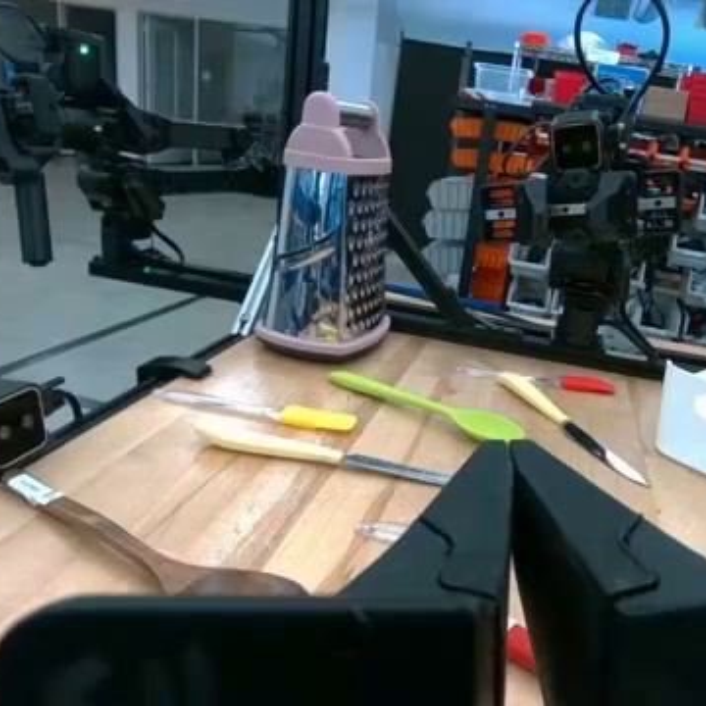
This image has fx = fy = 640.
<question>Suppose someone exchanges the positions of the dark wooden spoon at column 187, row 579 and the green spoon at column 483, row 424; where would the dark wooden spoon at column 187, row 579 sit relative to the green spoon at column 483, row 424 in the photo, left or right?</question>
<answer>right</answer>
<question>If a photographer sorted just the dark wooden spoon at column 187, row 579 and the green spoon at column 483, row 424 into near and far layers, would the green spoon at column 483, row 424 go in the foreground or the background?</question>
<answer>the background</answer>
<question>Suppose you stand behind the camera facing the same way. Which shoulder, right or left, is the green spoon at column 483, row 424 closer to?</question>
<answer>right</answer>
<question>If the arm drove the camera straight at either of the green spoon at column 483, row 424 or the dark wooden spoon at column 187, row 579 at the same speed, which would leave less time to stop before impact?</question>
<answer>the dark wooden spoon</answer>
